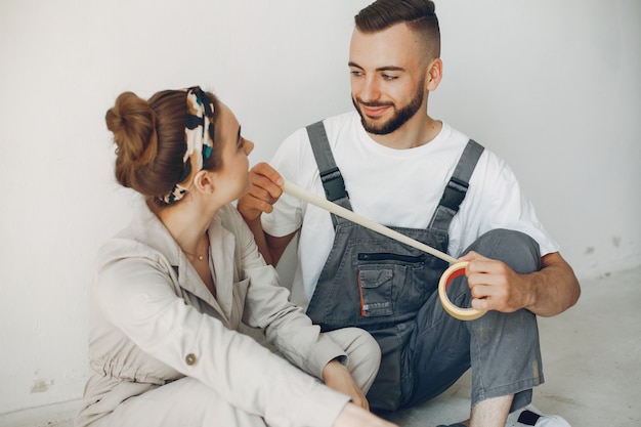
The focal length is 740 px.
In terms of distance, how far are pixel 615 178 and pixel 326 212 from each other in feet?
5.32

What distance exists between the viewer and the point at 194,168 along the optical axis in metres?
1.52

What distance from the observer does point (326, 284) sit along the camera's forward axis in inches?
78.9

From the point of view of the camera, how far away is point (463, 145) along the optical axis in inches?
80.6

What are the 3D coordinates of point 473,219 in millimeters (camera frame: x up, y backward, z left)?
(-17, -2016, -416)

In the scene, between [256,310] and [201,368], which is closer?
[201,368]

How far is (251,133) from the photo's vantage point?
2219mm

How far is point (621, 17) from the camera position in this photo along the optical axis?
2.92 meters

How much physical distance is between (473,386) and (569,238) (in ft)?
4.88

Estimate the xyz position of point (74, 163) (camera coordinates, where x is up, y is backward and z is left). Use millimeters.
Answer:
(133, -1972, 654)

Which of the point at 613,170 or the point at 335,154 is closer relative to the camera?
the point at 335,154

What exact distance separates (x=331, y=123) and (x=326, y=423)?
0.95 metres

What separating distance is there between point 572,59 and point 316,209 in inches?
54.8

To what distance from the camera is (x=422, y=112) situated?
204cm

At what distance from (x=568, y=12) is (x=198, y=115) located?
1.82m

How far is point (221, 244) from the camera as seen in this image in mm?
1728

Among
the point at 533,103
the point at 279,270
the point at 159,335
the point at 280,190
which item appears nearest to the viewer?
the point at 159,335

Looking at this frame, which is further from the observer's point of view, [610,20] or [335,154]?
[610,20]

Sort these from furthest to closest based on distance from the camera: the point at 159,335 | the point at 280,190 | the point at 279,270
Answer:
the point at 279,270 → the point at 280,190 → the point at 159,335

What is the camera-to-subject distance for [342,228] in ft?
6.47

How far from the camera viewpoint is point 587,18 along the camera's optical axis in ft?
9.28

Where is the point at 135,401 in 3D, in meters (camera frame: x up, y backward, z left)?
(-0.38, -1.50, 0.37)

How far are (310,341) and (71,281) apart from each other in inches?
29.6
